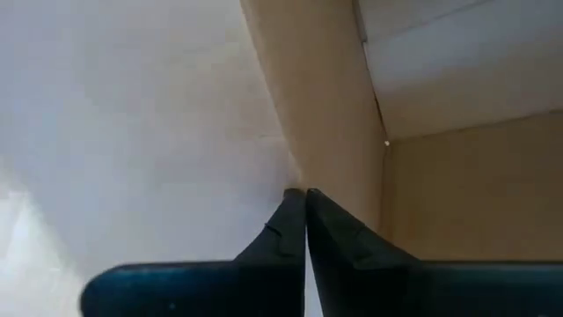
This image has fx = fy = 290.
### Guess how far the surface at (144,133) is from the lens. In mm, please.
117 mm.

### What's the camera depth reading for the surface at (140,194) (mm)?
132 mm.

### Checking: how far is the surface at (206,46) from the surface at (149,235) (mm)?
98 mm.

### What's the camera-distance offset of the surface at (149,235) beyond the surface at (310,212) (mm)?
51 mm.

### Looking at this photo, what's the depth of the surface at (206,46) (mm)?
96 mm.

### The surface at (112,74) is how far from the camera (mm)?
110 mm.

### What is the direct line distance between the surface at (60,133) and the surface at (144,133) (mm)?
47 mm.

